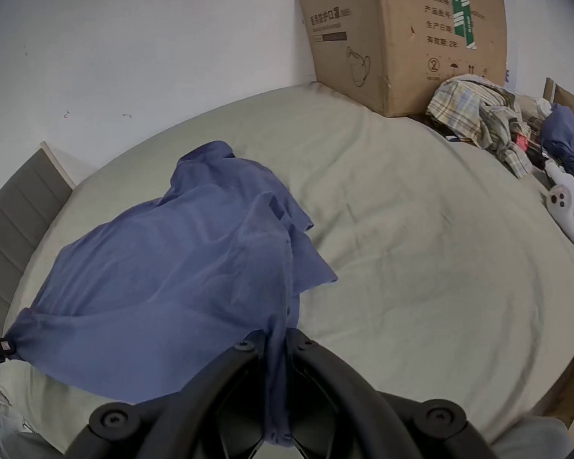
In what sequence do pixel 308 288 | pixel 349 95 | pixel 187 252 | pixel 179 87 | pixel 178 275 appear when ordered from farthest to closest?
pixel 179 87
pixel 349 95
pixel 187 252
pixel 178 275
pixel 308 288

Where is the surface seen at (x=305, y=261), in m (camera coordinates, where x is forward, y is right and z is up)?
(0.212, 0.019, -0.031)

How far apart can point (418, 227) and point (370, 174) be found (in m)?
0.120

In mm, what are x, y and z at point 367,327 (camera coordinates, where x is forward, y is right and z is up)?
(177, 74, -89)

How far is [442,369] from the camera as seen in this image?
13.2 centimetres

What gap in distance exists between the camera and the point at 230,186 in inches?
13.35

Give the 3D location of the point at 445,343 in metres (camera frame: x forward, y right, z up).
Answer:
(0.146, 0.146, -0.101)

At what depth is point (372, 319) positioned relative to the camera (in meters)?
0.181

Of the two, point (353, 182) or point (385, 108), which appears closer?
point (353, 182)

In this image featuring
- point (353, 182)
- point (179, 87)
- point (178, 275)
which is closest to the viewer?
point (178, 275)

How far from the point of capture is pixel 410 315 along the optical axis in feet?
0.569

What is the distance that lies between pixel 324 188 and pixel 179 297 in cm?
24.4

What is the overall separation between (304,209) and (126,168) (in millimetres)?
765

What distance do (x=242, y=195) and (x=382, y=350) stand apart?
26.9 cm

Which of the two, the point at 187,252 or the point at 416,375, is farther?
the point at 187,252

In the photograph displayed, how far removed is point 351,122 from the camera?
1.514 feet

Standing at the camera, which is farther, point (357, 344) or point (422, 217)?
point (422, 217)

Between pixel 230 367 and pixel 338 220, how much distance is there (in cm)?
22.4

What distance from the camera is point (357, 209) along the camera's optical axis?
273 mm

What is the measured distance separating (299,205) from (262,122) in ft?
1.310

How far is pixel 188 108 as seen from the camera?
86.3 cm

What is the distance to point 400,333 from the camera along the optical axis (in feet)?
0.542

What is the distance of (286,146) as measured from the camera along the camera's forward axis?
0.427 m
